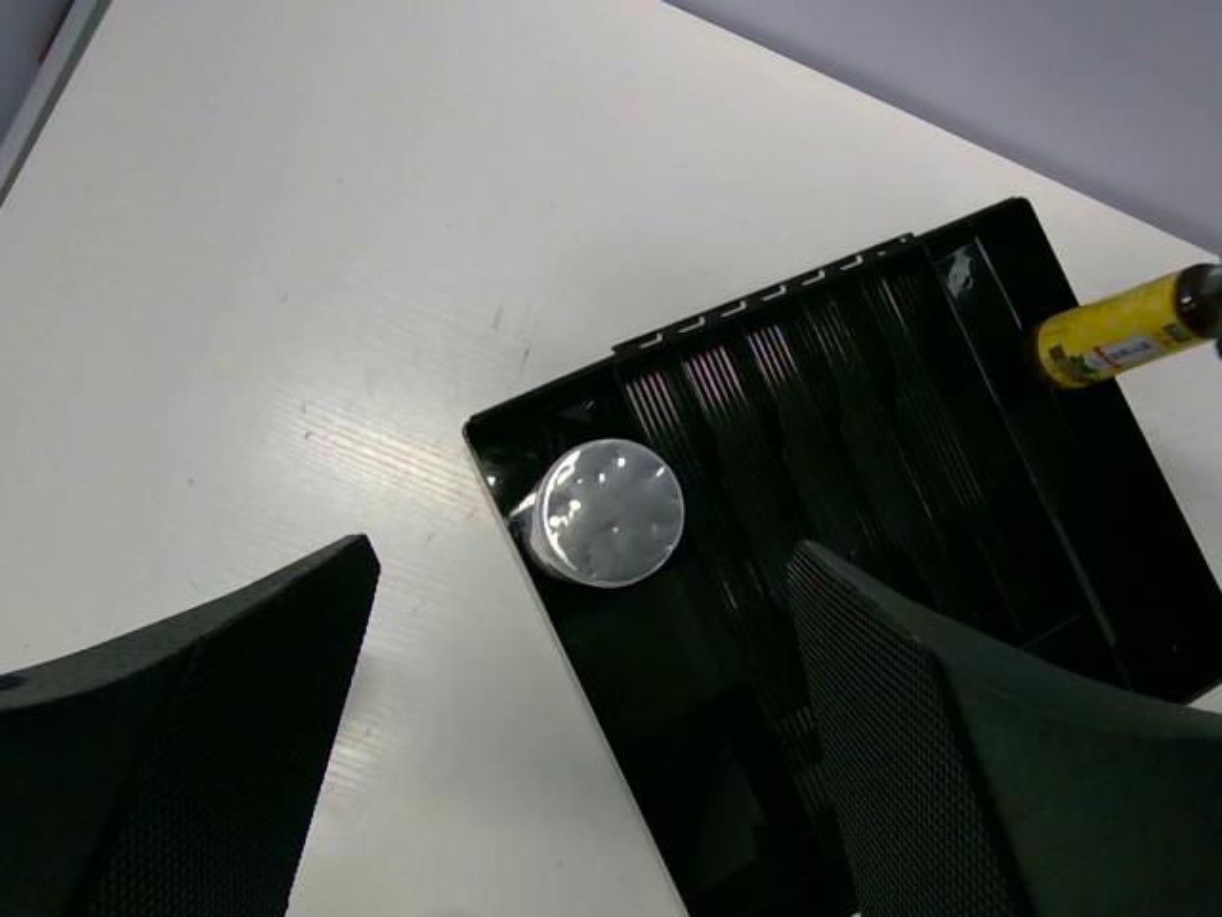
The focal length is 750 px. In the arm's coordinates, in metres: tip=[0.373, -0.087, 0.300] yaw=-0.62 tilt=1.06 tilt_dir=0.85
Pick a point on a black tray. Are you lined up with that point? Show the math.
Black tray: at (854, 405)
Going straight down, the gripper lands at: (508, 578)
Error right in the picture ≈ 0.212 m
Error up in the picture ≈ 0.111 m
Picture right, in the arm's axes = (cos(yaw), sin(yaw)) = (cos(-0.62), sin(-0.62)) = (0.814, -0.581)
Picture up, in the arm's axes = (-sin(yaw), cos(yaw)) = (0.581, 0.814)
Move = error right × picture right + error up × picture up = 0.212 × (0.814, -0.581) + 0.111 × (0.581, 0.814) = (0.237, -0.033) m
New position = tip + move = (0.373, -0.087) + (0.237, -0.033) = (0.610, -0.120) m
Length of the move = √(0.237² + (-0.033)²) = 0.239 m
Lined up (within 0.02 m)? 0.239 ≥ 0.02, so no
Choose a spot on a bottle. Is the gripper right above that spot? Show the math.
Bottle: at (1165, 316)
Going straight down, the gripper lands at: (508, 578)
Error right in the picture ≈ 0.300 m
Error up in the picture ≈ 0.126 m
Picture right, in the arm's axes = (cos(yaw), sin(yaw)) = (cos(-0.62), sin(-0.62)) = (0.814, -0.581)
Picture up, in the arm's axes = (-sin(yaw), cos(yaw)) = (0.581, 0.814)
Move = error right × picture right + error up × picture up = 0.300 × (0.814, -0.581) + 0.126 × (0.581, 0.814) = (0.317, -0.072) m
New position = tip + move = (0.373, -0.087) + (0.317, -0.072) = (0.690, -0.159) m
Length of the move = √(0.317² + (-0.072)²) = 0.325 m
Lined up (within 0.02 m)? 0.325 ≥ 0.02, so no
